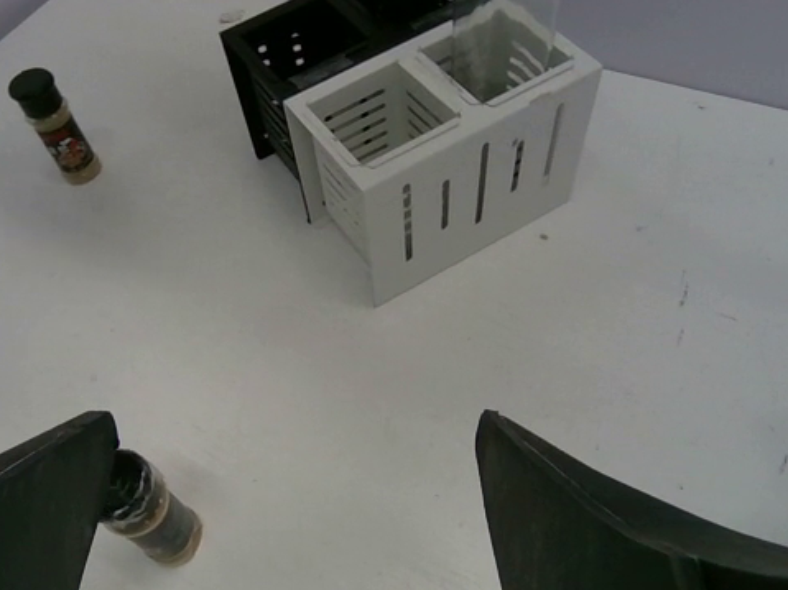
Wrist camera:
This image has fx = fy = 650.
Input: Is the tool tip closer to the white rack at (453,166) or the brown-filled jar?
Output: brown-filled jar
